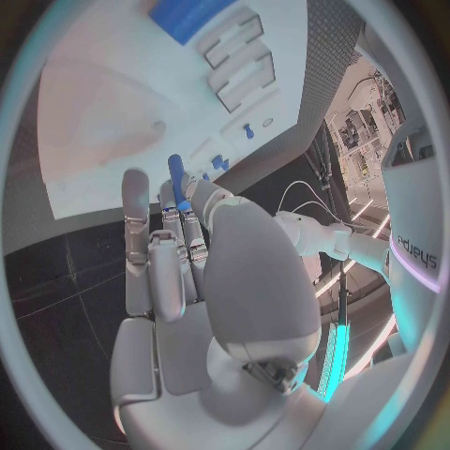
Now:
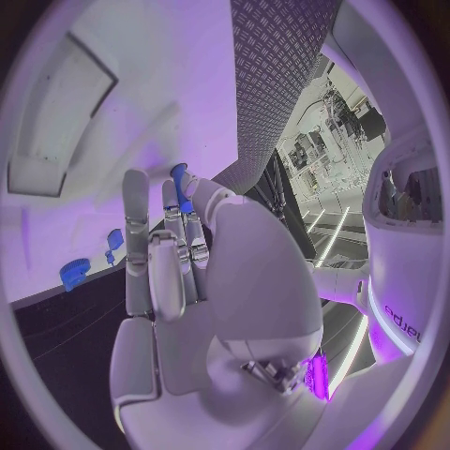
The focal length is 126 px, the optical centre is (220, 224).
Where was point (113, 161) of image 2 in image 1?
[245, 107]
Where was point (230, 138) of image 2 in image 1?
[294, 107]
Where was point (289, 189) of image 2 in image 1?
[336, 166]
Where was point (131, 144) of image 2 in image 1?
[255, 101]
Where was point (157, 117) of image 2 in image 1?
[268, 92]
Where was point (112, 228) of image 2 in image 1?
[216, 153]
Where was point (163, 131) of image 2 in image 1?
[268, 99]
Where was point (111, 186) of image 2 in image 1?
[236, 120]
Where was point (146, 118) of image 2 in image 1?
[264, 91]
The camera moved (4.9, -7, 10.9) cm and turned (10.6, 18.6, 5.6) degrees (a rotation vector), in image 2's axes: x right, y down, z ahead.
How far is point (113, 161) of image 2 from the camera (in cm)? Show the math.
In image 1: (245, 107)
Lens distortion: too large to triangulate
Depth by eye ≈ 7.0 cm
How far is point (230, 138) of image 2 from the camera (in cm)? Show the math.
In image 1: (294, 107)
Lens distortion: too large to triangulate
Depth by eye ≈ 15.6 cm
